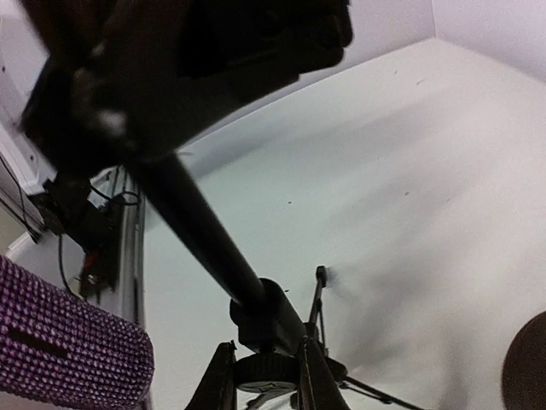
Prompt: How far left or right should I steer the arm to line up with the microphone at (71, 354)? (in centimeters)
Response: left 5.1 cm

